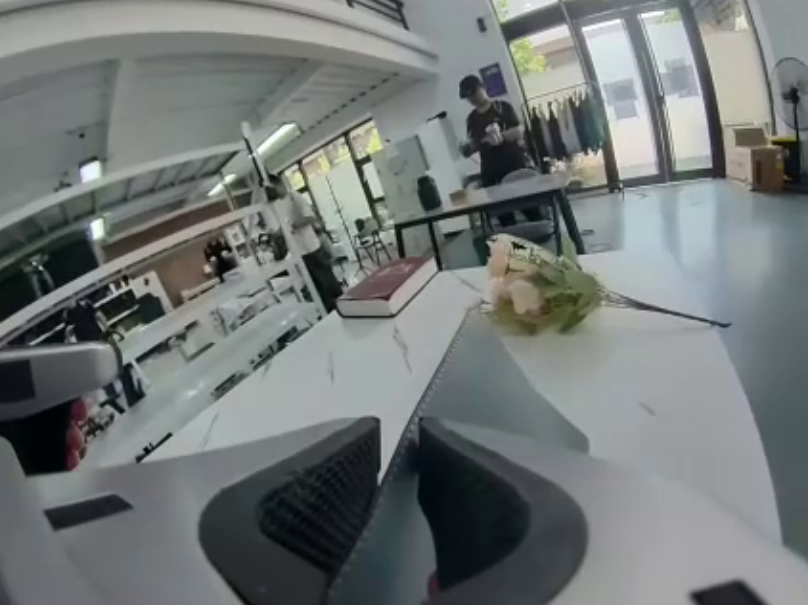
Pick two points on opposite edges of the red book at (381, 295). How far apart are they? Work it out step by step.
True size ≈ 23.7 cm
Opposite edges: (351, 317), (433, 258)
Apparent size = √((433 - 351)² + (317 - 258)²) = 101 px
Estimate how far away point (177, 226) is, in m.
4.868
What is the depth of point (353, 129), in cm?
501.5
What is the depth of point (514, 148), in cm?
224.5
